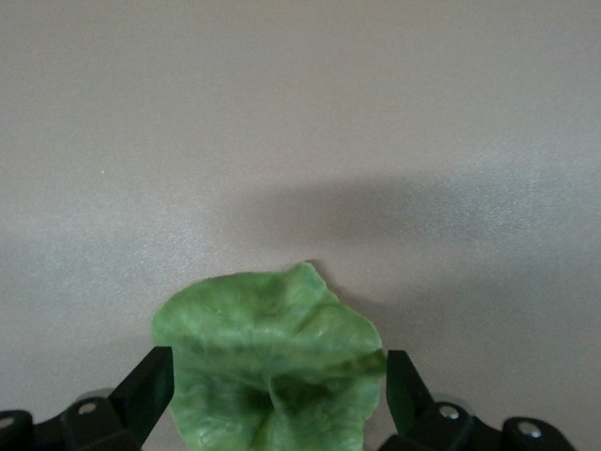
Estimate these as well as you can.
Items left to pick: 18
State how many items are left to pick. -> 18 items
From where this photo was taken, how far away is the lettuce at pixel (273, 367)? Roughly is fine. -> ~16 centimeters.
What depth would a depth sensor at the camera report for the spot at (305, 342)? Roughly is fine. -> ~15 centimeters.
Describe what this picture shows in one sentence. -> A green, leafy lettuce-like item sits between two black gripper fingers against a plain grey surface.
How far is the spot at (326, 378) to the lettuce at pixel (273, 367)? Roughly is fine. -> ~2 centimeters.
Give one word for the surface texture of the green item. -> Wrinkled
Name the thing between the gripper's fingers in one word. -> Lettuce
